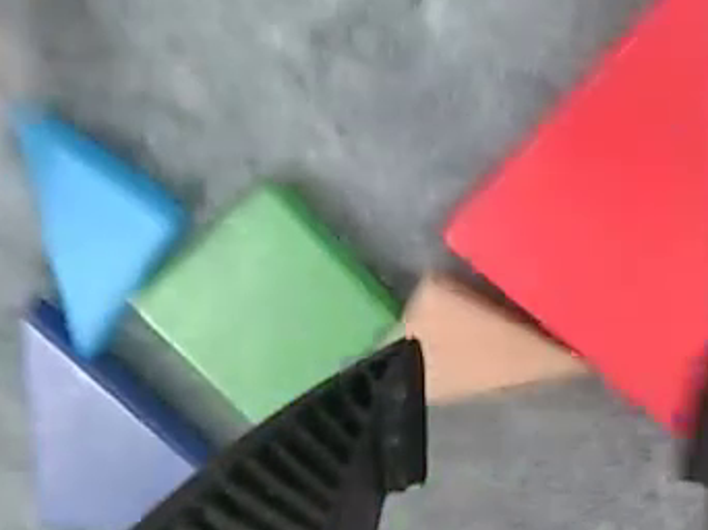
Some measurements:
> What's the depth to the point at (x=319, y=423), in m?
0.110 m.
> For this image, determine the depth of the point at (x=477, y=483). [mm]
191 mm.
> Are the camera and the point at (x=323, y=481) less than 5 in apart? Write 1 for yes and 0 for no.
1
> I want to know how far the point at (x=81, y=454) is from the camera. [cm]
19.1 cm.
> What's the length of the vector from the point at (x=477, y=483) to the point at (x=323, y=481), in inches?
3.7 in.
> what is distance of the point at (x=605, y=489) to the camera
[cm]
18.8 cm.
